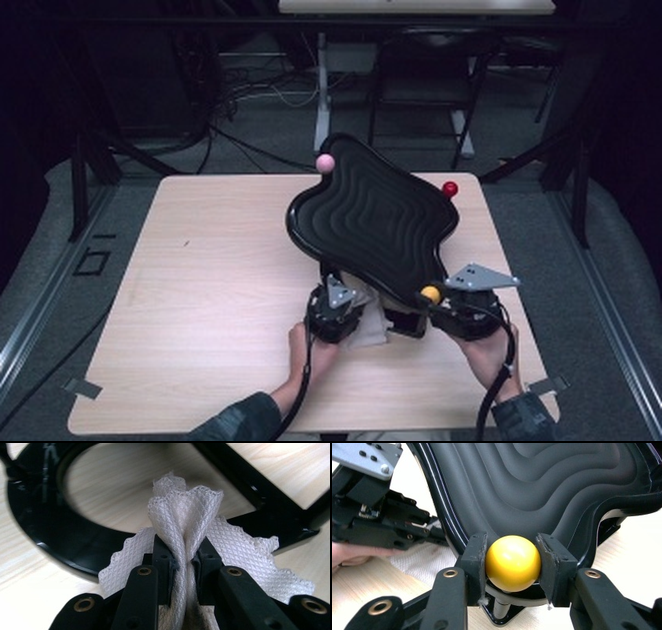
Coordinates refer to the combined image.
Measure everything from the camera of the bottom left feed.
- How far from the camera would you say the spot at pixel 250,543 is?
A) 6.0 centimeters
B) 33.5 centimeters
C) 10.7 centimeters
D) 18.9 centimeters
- C)
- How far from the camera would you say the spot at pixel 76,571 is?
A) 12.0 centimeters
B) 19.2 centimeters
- A)
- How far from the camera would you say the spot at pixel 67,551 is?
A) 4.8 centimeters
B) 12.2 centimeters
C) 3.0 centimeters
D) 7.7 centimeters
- B)
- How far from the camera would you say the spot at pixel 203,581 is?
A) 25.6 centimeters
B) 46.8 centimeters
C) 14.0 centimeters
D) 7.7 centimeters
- D)
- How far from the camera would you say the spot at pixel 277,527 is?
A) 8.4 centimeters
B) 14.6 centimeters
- B)
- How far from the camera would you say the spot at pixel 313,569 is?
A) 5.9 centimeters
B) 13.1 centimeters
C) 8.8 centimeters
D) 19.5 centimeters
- B)
